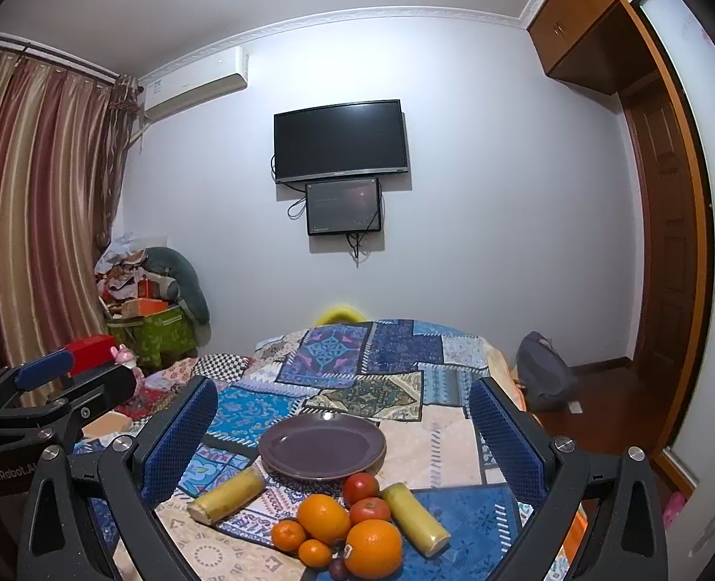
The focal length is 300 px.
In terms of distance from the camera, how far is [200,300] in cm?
166.5

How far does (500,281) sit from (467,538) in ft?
5.07

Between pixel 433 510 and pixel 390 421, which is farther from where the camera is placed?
pixel 390 421

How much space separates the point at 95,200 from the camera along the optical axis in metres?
1.42

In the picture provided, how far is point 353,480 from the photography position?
1.041ft

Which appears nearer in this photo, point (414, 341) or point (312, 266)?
point (414, 341)

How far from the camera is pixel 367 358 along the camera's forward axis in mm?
769

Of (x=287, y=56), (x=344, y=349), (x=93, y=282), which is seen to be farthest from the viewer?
(x=287, y=56)

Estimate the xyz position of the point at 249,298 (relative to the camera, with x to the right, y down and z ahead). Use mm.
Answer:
(-652, 44, 1729)

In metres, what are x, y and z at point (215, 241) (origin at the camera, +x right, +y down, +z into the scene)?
(-0.879, -0.308, 1.698)

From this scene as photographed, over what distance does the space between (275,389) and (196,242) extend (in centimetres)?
142.9

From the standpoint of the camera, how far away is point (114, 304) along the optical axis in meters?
1.36

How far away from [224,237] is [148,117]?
1250 millimetres

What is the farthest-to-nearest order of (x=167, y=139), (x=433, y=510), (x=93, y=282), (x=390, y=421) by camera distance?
(x=167, y=139)
(x=93, y=282)
(x=390, y=421)
(x=433, y=510)

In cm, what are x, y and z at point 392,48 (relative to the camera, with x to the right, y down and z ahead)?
(23.9, -149.4, 139.9)

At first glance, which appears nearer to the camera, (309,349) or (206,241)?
(309,349)

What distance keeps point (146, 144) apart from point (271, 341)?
6.335 feet

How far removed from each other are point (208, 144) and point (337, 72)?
3.085ft

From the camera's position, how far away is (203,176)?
1645mm

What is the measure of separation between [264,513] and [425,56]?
6.910 feet

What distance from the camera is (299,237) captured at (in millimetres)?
1650

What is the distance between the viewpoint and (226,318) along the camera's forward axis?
5.780 feet

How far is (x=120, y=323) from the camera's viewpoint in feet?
4.33
